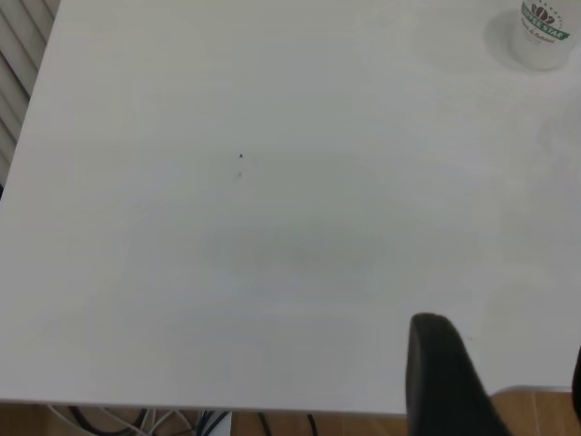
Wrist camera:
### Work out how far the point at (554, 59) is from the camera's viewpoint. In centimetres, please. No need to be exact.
59 centimetres, roughly.

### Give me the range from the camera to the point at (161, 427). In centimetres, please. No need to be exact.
Roughly 123 centimetres.

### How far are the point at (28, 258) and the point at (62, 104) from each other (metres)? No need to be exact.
Around 0.17 metres, point to point.

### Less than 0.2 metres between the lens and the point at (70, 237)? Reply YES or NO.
NO.

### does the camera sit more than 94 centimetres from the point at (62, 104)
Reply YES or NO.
NO.

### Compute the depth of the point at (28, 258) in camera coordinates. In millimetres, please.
Its depth is about 530 millimetres.

